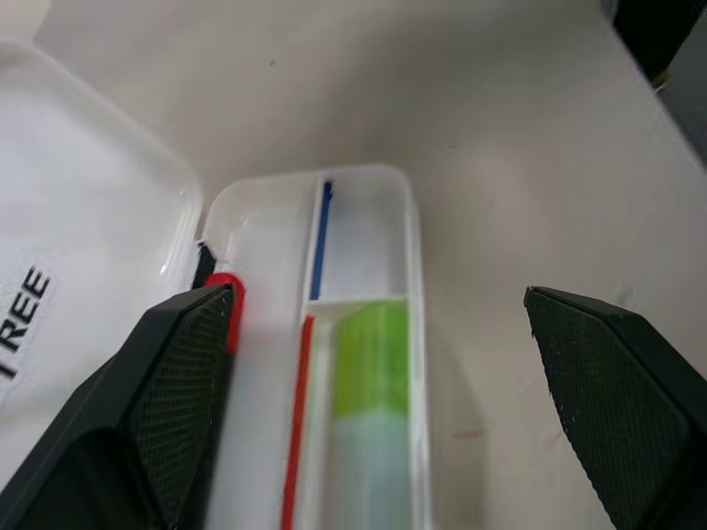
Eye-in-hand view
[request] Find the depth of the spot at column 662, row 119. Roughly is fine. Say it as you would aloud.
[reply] Eighteen centimetres
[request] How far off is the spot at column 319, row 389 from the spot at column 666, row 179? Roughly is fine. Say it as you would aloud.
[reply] Sixteen centimetres
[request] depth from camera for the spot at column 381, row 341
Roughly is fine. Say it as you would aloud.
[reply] Sixteen centimetres
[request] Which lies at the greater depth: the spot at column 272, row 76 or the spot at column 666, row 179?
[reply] The spot at column 272, row 76
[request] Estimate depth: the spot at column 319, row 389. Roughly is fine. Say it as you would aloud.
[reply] Fifteen centimetres
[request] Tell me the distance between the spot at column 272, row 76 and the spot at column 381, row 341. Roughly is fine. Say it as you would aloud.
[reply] Twenty centimetres
